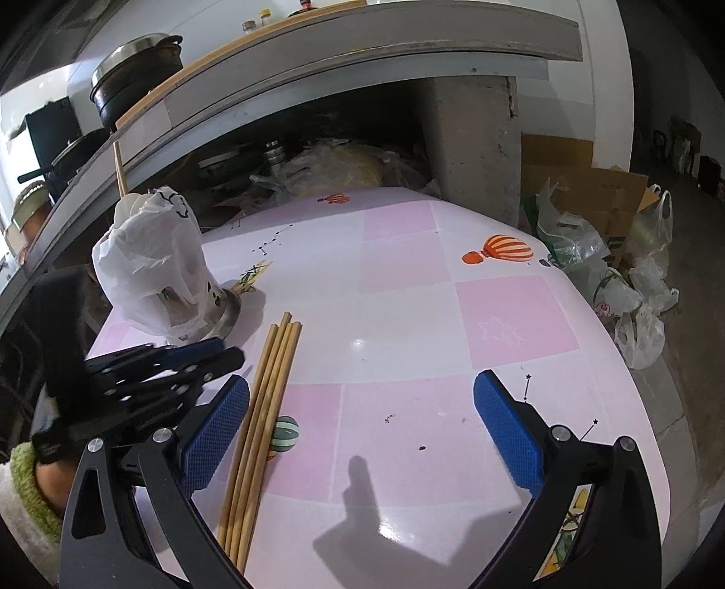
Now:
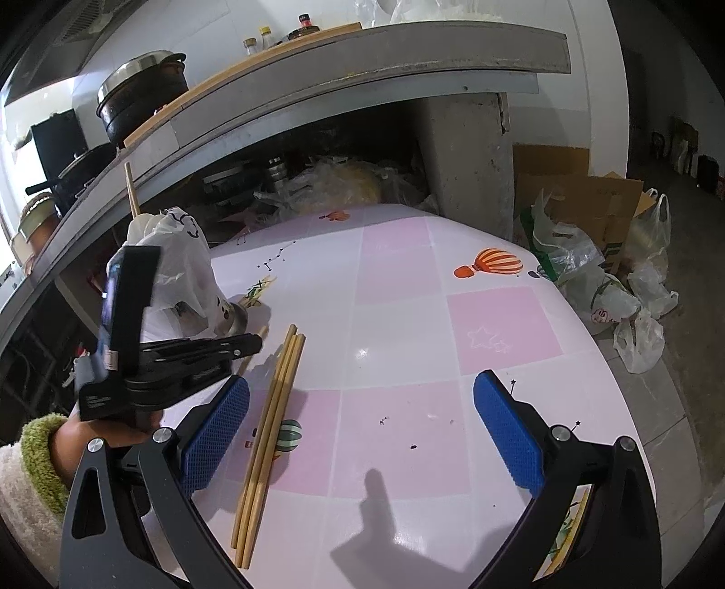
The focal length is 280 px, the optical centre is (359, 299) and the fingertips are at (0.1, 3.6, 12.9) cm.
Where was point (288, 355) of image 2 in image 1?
[283, 345]
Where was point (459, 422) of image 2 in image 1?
[472, 420]
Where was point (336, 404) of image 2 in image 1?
[337, 399]
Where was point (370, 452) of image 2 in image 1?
[374, 453]
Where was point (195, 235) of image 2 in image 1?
[185, 215]
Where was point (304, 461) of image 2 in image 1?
[302, 462]
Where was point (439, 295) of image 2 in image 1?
[446, 283]
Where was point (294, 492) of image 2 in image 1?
[292, 497]
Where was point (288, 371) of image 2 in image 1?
[284, 362]
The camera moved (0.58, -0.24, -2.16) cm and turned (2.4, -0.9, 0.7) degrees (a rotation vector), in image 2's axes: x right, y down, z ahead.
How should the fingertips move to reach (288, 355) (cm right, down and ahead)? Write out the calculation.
Match in image 1: (283, 345)
Lens distortion: small
With the camera's turn undone = (283, 345) rotated by (-2.4, 0.9, -0.7) degrees = (288, 358)
Parallax in y = 358 − 355 = 3 px, too small to triangulate
Depth by eye ≈ 27.3 cm
Right of the camera ≈ -7.2 cm
Down from the camera ≈ 5.7 cm
Offset = (right, down, depth) − fingertips = (-7.2, 5.7, 27.3) − (0.1, 3.6, 12.9) = (-7.3, 2.1, 14.4) cm
Between the fingers? no
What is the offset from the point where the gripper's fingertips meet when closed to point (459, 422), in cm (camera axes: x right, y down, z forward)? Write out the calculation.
Match in image 1: (472, 420)
Lens distortion: too large to triangulate
Depth by eye ≈ 18.5 cm
Right of the camera ≈ 7.5 cm
Down from the camera ≈ 9.2 cm
Offset = (right, down, depth) − fingertips = (7.5, 9.2, 18.5) − (0.1, 3.6, 12.9) = (7.4, 5.6, 5.6) cm
Between the fingers? no
